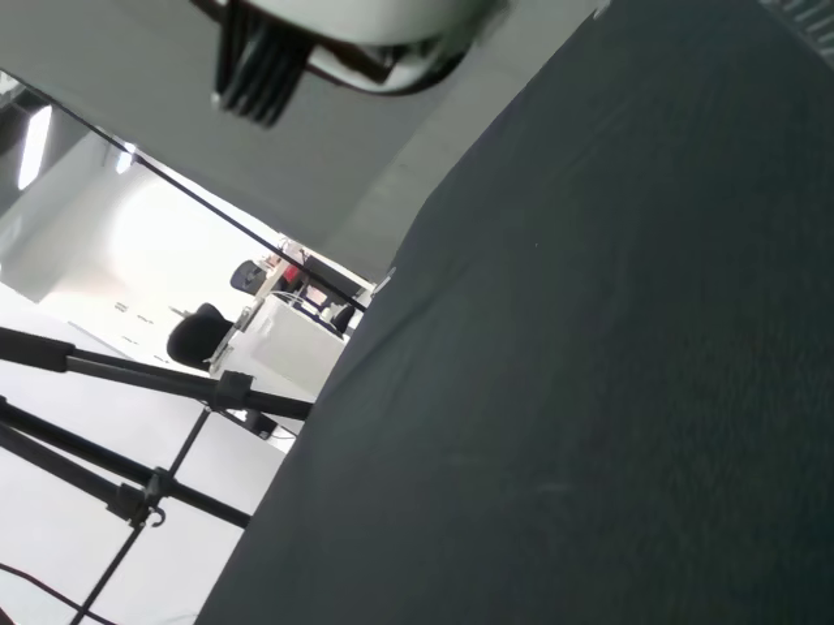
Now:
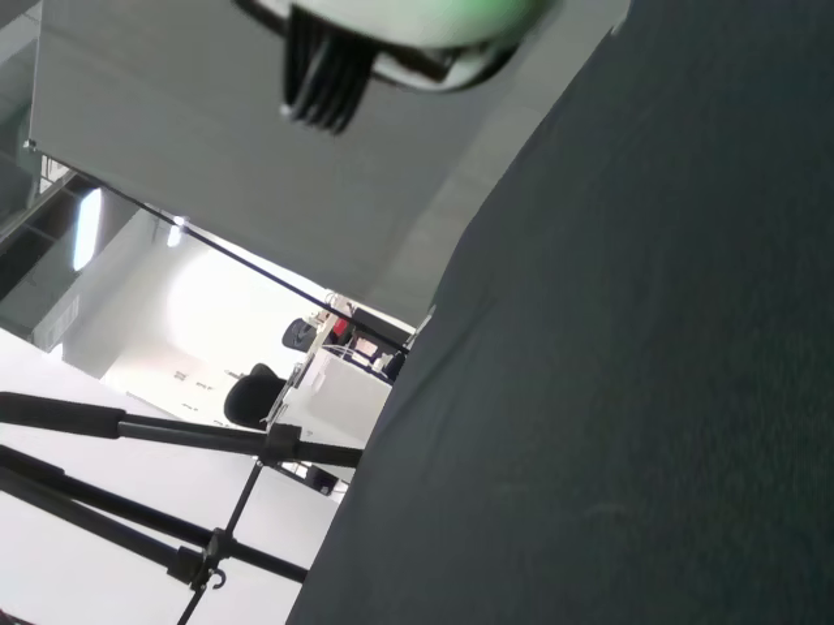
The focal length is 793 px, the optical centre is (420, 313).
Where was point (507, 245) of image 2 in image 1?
[473, 218]
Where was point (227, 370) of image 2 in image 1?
[171, 306]
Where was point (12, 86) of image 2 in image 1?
out of view
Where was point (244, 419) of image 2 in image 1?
[186, 358]
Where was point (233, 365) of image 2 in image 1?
[177, 301]
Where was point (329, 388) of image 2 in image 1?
[276, 335]
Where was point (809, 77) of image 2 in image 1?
[782, 102]
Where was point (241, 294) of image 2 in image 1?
[191, 230]
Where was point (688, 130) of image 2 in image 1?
[662, 134]
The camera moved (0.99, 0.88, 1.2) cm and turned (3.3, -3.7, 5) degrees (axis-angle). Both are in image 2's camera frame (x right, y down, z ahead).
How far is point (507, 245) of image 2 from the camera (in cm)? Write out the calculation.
In image 1: (473, 218)
Lens distortion: small
With the camera's turn undone = (473, 218) rotated by (-3.3, 3.7, -5) degrees = (518, 257)
Disparity in y = 257 - 245 = 12 px
Pixels from centre = 257 - 313 = -56 px
Depth = (focal length · move down - pixels from centre · move ahead) / disparity = (793 · 0.88 - (-56) · 1.2) / 12 = (697.84 - (-67.2)) / 12 = 765.04 / 12 = 63.8 cm
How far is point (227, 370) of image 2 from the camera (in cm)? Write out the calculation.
In image 1: (171, 306)
Lens distortion: small
With the camera's turn undone = (171, 306) rotated by (-3.3, 3.7, -5) degrees = (228, 371)
Disparity in x = 228 - 227 = 1 px, too small to triangulate
Estimated depth ≈ 798.9 cm
